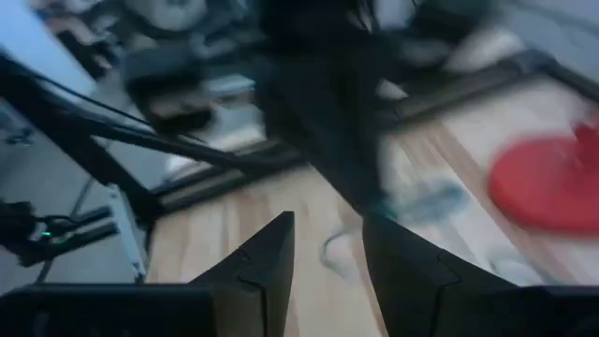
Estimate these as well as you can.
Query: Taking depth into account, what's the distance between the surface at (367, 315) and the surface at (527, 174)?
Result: 10.1 inches.
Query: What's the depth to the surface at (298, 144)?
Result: 6.4 inches.
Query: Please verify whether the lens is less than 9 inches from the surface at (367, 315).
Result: Nope.
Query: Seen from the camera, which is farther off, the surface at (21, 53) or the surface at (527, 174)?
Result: The surface at (21, 53).
